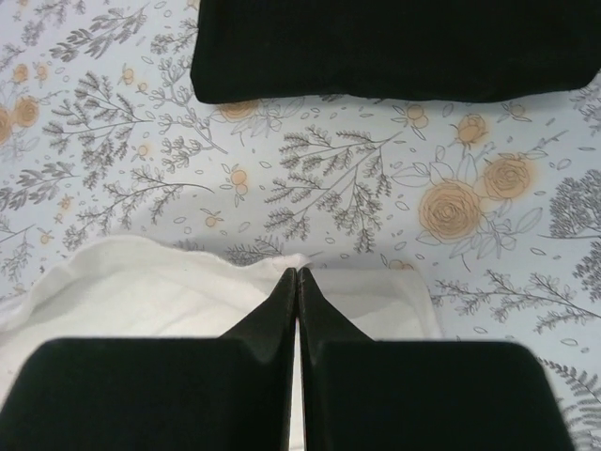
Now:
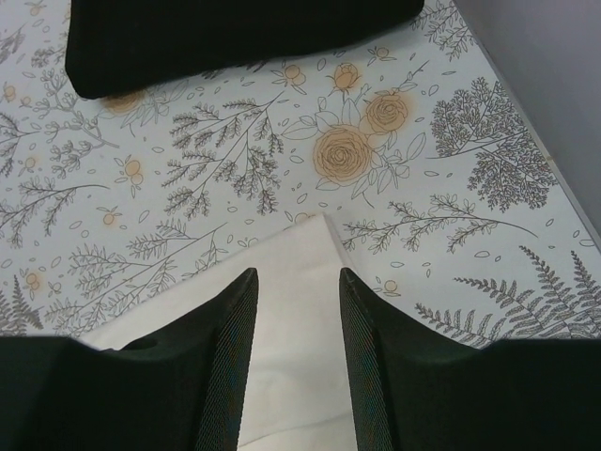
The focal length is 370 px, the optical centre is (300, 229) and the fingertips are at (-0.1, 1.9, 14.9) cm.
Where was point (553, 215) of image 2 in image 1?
out of view
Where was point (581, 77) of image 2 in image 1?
out of view
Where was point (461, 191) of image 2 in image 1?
[565, 276]
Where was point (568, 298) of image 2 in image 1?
out of view
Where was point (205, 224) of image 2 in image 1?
[301, 248]
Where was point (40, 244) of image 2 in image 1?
[147, 230]
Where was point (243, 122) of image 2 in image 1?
[355, 155]
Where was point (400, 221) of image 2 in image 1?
[493, 290]
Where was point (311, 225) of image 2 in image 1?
[404, 274]
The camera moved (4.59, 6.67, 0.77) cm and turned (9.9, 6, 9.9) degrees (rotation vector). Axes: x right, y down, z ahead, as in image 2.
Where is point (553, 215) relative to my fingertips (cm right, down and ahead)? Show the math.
Same point in image 1: out of view, so can't triangulate
Depth: about 22.0 cm
Right of the camera: about 15.2 cm
Down from the camera: about -0.8 cm
Offset = (right, down, depth) - fingertips = (15.2, -0.8, 22.0) - (-0.1, 1.9, 14.9) = (15.3, -2.7, 7.1) cm
If I closed now, would that point be between the fingertips? no
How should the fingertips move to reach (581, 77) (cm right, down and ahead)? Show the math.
Same point in image 1: out of view, so can't triangulate
Depth: about 19.9 cm
Right of the camera: about 15.3 cm
Down from the camera: about -8.3 cm
Offset = (right, down, depth) - fingertips = (15.3, -8.3, 19.9) - (-0.1, 1.9, 14.9) = (15.4, -10.2, 5.0) cm
If I closed now, would that point be between the fingertips? no
